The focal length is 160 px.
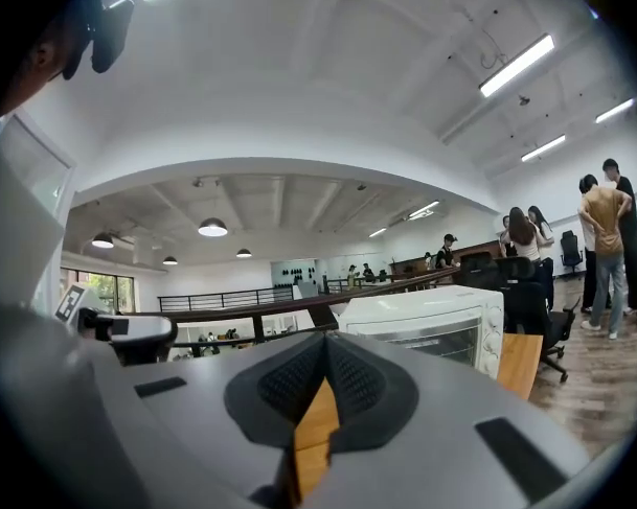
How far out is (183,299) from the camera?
4804 mm

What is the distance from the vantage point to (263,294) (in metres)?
5.58

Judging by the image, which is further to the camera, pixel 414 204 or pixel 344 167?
pixel 414 204

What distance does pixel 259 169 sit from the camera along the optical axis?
1276 millimetres

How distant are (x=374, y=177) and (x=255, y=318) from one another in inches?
68.35

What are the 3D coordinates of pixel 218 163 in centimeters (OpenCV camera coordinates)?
(-83.8, -75.2, 108.8)

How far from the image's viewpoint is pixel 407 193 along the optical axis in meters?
4.26

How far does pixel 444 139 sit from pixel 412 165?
171.2cm

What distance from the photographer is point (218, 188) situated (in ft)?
11.15

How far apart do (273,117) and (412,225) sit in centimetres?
554.7

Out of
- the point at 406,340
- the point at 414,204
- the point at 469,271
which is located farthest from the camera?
the point at 414,204

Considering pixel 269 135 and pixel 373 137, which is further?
pixel 373 137

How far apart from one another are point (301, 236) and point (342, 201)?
2309mm

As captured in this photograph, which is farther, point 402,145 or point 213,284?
point 213,284

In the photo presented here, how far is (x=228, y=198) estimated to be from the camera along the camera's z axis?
12.498 feet

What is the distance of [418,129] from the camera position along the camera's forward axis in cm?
201.2

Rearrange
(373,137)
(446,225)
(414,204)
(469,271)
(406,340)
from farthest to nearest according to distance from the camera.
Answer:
(414,204) > (446,225) > (373,137) > (469,271) > (406,340)

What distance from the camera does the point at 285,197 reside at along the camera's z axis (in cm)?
441.1

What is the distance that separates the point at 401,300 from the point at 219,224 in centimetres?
293.8

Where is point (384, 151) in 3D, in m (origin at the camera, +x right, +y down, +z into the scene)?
(0.767, -1.224, 1.578)

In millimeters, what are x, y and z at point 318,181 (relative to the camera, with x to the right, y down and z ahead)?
(-8, -1886, 3851)

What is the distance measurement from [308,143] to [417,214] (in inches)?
185.35

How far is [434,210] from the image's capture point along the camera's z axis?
14.103 feet
